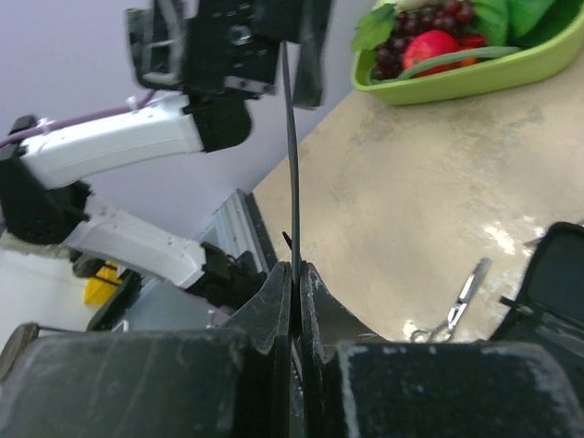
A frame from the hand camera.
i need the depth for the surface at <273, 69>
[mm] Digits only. 301
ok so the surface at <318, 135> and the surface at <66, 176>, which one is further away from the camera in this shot surface at <318, 135>
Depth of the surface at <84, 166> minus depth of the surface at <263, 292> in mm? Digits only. 292
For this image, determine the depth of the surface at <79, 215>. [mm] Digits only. 447
